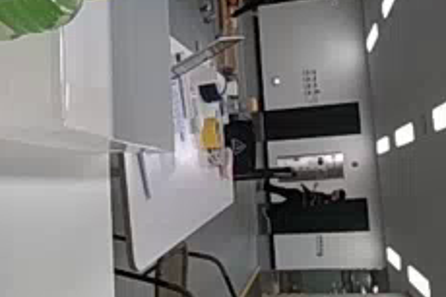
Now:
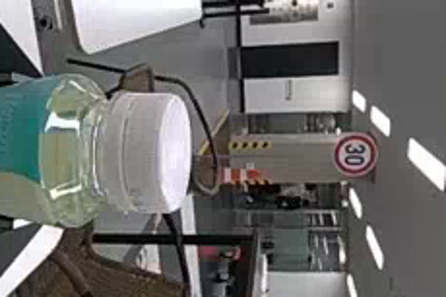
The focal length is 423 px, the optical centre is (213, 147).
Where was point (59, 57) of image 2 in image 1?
hidden
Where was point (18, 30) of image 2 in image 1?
[99, 288]
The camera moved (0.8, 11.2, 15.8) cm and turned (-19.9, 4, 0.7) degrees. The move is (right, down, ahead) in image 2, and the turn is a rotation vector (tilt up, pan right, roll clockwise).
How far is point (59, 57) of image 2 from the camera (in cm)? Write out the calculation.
In image 1: hidden, so can't triangulate
Depth ≈ 202.6 cm
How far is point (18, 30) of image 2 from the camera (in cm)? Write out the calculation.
In image 1: (99, 288)
Lens distortion: small
Without the rotation = (99, 288) rotated by (19.9, -4, -0.7) degrees = (74, 139)
Disparity in y = 139 - 30 = 109 px
Pixels from centre = 139 - 147 = -8 px
Depth = (focal length × move down - pixels from centre × move ahead) / disparity = (423 × 11.2 - (-8) × 15.8) / 109 = (4737.6 - (-126.4)) / 109 = 4864 / 109 = 44.6 cm
